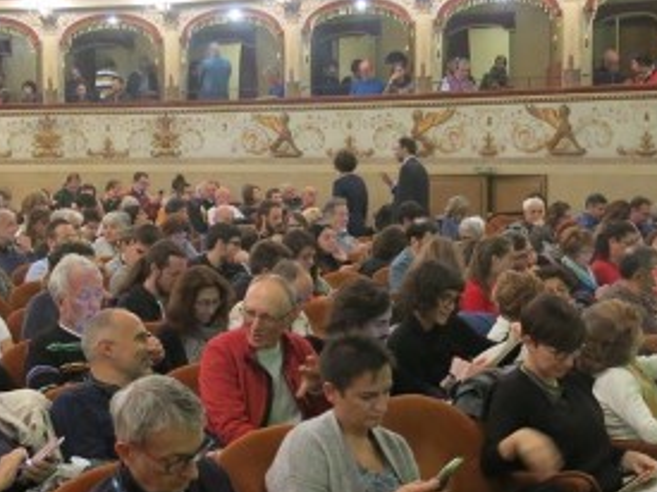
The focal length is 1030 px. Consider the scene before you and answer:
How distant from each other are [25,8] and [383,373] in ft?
60.2

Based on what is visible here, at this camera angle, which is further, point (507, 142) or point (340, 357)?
point (507, 142)

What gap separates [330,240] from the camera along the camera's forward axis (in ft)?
26.8

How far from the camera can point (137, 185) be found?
49.6 feet

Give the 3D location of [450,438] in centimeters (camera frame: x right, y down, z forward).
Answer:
(42, 67, 368)

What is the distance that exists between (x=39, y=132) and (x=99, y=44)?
4.43 metres

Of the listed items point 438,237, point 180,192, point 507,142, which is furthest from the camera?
point 507,142

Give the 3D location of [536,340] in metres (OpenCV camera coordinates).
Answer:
(0.71, 0.33, 3.64)

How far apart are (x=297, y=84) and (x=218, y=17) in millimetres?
2152

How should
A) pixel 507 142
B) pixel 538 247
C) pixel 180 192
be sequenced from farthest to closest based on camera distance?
pixel 507 142
pixel 180 192
pixel 538 247

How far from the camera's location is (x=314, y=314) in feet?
18.5

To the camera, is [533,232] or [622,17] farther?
[622,17]

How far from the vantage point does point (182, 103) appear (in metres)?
18.4

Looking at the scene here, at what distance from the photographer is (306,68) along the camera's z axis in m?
18.4

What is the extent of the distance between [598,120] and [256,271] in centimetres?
1018

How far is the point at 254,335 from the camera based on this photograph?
12.7 ft

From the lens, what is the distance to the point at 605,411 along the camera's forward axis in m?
4.18

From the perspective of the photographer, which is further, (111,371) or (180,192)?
(180,192)

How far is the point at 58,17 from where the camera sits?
19656mm

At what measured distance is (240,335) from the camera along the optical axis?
3.91m

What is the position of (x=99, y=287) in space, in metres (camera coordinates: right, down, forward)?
(-1.04, 0.19, 4.61)

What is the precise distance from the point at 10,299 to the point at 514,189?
33.6 feet

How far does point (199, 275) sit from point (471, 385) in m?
1.41
